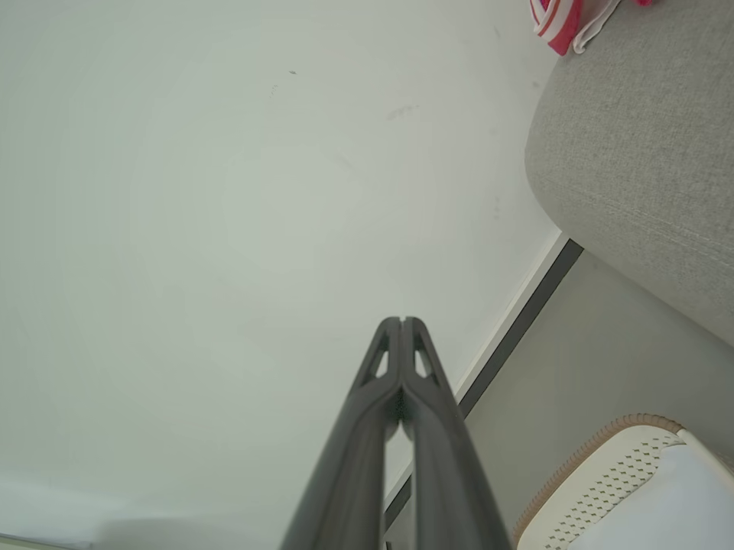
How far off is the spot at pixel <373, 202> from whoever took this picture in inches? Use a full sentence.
The distance from the camera to the spot at pixel <373, 202> is 25.6 inches.
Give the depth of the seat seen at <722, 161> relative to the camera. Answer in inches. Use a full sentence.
Looking through the camera, the seat seen at <722, 161> is about 6.6 inches away.
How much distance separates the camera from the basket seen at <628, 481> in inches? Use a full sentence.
In this image, the depth of the basket seen at <628, 481> is roughly 15.6 inches.
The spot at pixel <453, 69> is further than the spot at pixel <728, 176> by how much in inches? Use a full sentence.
How much farther the spot at pixel <453, 69> is than the spot at pixel <728, 176> from the camera: 16.1 inches.
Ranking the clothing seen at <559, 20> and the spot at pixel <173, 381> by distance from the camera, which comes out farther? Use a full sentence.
Seen from the camera, of the clothing seen at <559, 20> and the spot at pixel <173, 381> the further one is the spot at pixel <173, 381>.
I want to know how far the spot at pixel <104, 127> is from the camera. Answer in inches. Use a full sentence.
Looking through the camera, the spot at pixel <104, 127> is about 23.2 inches away.
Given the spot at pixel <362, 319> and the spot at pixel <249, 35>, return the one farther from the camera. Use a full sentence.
Of the pair the spot at pixel <362, 319> and the spot at pixel <249, 35>, the one farther out is the spot at pixel <362, 319>.
